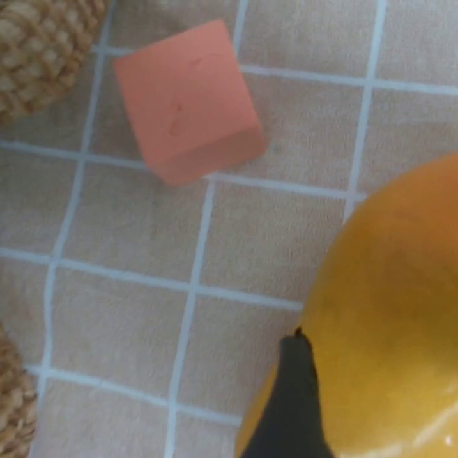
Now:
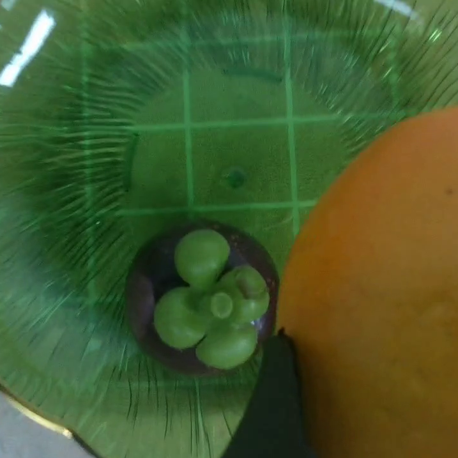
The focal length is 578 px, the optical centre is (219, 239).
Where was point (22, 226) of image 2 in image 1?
out of view
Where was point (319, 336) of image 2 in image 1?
moved
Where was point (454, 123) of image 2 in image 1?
moved
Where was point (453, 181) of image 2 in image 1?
moved
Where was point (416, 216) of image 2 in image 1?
moved
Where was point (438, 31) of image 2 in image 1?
out of view
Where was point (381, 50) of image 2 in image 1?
out of view
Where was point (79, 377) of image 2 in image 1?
out of view
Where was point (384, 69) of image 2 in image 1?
out of view
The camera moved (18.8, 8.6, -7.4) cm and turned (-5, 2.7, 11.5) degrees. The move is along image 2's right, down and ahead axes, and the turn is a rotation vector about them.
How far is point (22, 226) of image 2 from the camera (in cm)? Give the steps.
Same point in image 1: out of view, so can't triangulate
Depth by eye ~ 25.6 cm
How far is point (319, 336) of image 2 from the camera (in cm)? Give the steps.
Same point in image 1: it moved, so can't triangulate
Depth by eye ~ 10.0 cm
